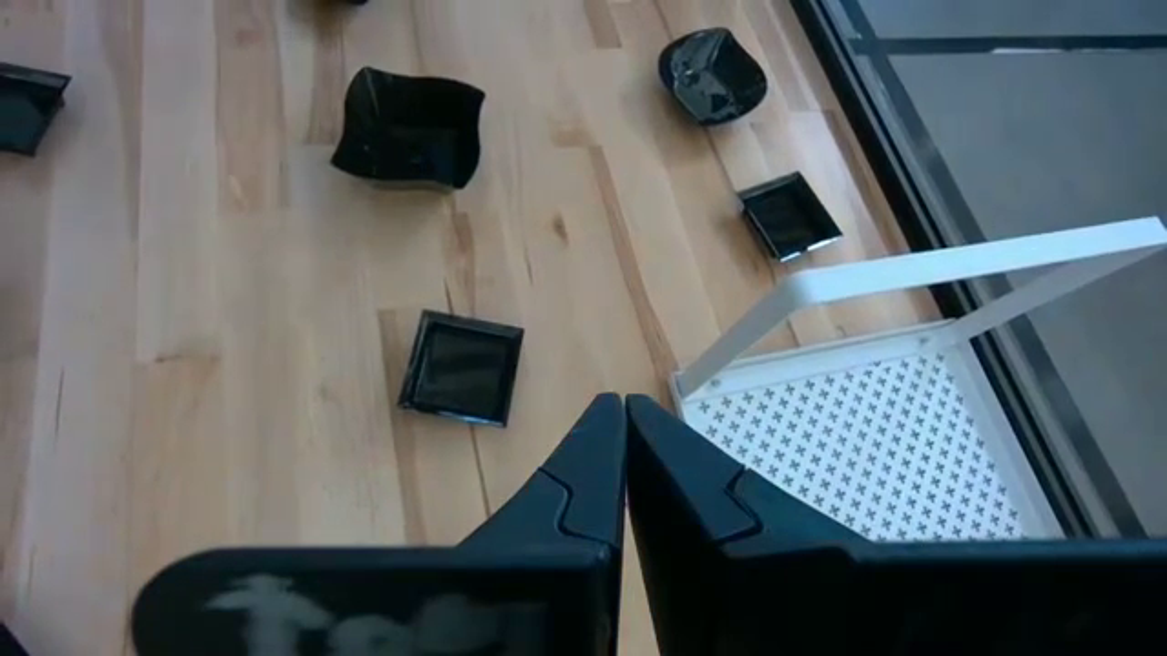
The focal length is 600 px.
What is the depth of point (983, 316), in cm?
40.4
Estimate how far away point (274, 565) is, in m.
0.034
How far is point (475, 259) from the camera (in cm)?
39.0
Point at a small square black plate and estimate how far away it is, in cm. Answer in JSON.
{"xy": [464, 358], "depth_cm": 35.5}
